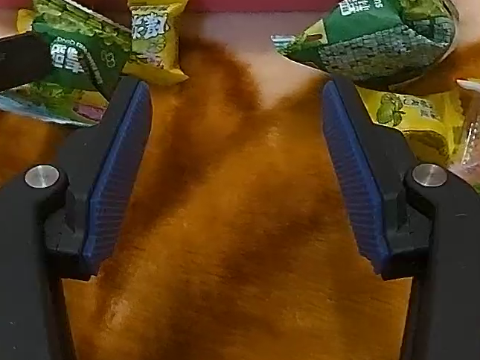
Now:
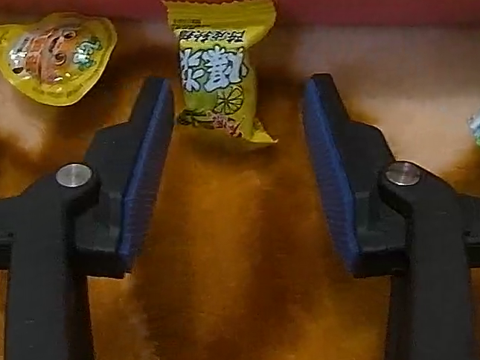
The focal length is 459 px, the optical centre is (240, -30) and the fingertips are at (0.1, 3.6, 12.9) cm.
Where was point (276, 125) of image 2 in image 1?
[189, 68]
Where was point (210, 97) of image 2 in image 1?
[146, 42]
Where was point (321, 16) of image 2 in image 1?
[218, 1]
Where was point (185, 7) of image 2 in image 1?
out of view
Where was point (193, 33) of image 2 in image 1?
[140, 7]
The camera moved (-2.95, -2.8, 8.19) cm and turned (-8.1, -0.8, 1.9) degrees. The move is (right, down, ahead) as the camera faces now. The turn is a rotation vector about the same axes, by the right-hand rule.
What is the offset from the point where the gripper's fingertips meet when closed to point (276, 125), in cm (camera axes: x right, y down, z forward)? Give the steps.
In image 1: (189, 68)
Lens distortion: small
Without the rotation = (189, 68) rotated by (8.1, 0.8, -1.9) degrees = (199, 3)
Shift in y = 3 - 125 = -122 px
Pixels from centre = 3 - (-30) = 33 px
Depth = (focal length × move down - pixels from centre × move ahead) / shift = (459 × (-2.8) - 33 × 8.19) / (-122) = (-1285.2 - 270.27) / (-122) = -1555.47 / (-122) = 12.7 cm
Right of the camera ≈ 1.1 cm
Down from the camera ≈ 4.5 cm
From the fingertips = (right, down, depth) - fingertips = (1.1, 4.5, 12.7) - (0.1, 3.6, 12.9) = (1.0, 0.9, -0.2) cm
Between the fingers? yes
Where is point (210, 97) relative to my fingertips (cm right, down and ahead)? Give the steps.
In image 1: (146, 42)
Lens distortion: small
Without the rotation = (146, 42) rotated by (8.1, 0.8, -1.9) degrees = (155, -21)
Shift in y = -21 - 97 = -118 px
Pixels from centre = -21 - (-30) = 9 px
Depth = (focal length × move down - pixels from centre × move ahead) / shift = (459 × (-2.8) - 9 × 8.19) / (-118) = (-1285.2 - 73.71) / (-118) = -1358.91 / (-118) = 11.5 cm
Right of the camera = (x - centre x) × depth / focal length = (210 - 240) × 11.5 / 459 = -0.8 cm
Down from the camera = (y - centre y) × depth / focal length = (97 - (-30)) × 11.5 / 459 = 3.2 cm
From the fingertips = (right, down, depth) - fingertips = (-0.8, 3.2, 11.5) - (0.1, 3.6, 12.9) = (-0.9, -0.4, -1.4) cm
Between the fingers? yes
